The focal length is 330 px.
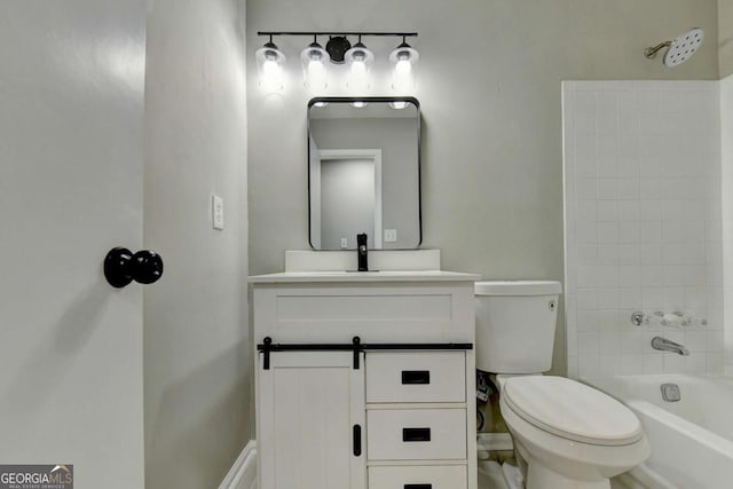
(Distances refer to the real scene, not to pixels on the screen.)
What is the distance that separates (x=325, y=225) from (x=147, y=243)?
90 cm

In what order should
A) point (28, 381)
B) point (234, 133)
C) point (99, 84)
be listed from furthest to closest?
1. point (234, 133)
2. point (99, 84)
3. point (28, 381)

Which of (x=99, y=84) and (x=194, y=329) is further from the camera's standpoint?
(x=194, y=329)

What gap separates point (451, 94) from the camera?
1690 mm

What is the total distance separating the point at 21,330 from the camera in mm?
319

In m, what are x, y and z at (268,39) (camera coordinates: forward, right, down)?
(1.69, -0.50, -1.05)

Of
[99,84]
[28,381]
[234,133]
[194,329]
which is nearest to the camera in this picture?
[28,381]

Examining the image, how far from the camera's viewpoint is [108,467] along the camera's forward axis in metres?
0.43

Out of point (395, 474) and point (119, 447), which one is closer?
point (119, 447)

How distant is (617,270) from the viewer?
1.64 meters

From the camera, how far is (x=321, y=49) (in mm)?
1605

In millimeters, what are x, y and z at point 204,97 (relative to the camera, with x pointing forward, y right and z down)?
(1220, -601, -543)

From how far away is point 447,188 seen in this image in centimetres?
169

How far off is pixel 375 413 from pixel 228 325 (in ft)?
2.36

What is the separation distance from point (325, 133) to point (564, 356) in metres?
1.65

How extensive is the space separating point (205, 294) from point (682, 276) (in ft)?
7.20

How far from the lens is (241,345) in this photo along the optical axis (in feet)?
5.10

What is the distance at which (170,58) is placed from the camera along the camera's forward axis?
100cm

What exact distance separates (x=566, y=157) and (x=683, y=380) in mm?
1187

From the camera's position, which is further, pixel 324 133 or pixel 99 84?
pixel 324 133

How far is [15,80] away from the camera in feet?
1.03

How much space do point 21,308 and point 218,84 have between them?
1277 mm

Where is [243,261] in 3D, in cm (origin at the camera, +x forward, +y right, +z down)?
(161, -60, 8)
